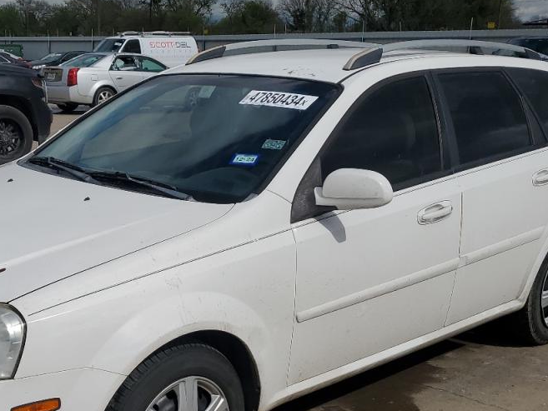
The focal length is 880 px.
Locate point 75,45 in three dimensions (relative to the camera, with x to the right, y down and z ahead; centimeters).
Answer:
(-1177, -949, 5226)

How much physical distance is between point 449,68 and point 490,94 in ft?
1.09

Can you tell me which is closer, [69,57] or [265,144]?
[265,144]

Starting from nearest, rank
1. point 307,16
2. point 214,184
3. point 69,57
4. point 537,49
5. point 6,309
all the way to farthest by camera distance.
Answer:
point 6,309, point 214,184, point 537,49, point 69,57, point 307,16

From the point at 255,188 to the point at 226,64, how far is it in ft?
4.03

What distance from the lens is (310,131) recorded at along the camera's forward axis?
368cm

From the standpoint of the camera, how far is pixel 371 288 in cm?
378

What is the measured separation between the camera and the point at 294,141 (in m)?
3.64

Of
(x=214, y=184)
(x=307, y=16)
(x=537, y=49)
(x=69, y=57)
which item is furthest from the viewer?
(x=307, y=16)

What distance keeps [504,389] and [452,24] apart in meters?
56.4

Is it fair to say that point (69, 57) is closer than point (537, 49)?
No

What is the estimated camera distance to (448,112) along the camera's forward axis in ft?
14.4

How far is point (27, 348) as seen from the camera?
2627 millimetres

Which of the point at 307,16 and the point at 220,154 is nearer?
the point at 220,154

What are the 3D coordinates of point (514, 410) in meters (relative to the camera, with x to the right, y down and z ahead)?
(1.15, 0.99, 4.30)

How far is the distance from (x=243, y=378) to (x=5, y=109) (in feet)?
27.9

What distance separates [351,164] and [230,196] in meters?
0.62

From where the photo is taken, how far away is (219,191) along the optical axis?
11.4ft

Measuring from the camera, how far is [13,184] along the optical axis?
12.7 feet

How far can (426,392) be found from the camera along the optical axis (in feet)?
14.7

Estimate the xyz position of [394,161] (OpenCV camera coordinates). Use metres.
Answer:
(0.53, -0.19, 4.01)

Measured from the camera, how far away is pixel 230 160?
366 centimetres

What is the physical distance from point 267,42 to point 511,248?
1753 millimetres
